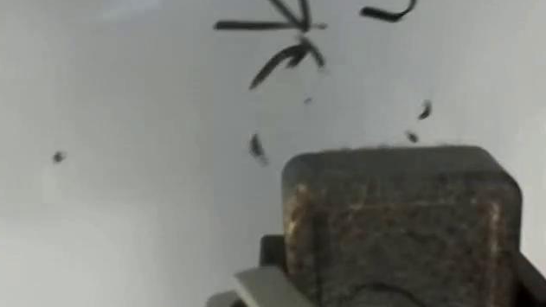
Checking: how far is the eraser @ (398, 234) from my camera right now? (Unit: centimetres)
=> About 13.6 cm
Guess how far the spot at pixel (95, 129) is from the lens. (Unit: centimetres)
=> About 18.3 cm
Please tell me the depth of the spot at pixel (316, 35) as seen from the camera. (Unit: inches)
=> About 8.5 in
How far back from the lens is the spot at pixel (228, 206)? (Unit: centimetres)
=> About 21.1 cm
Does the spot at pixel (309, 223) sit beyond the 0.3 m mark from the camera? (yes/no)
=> No
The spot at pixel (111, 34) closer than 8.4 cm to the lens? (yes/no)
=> No
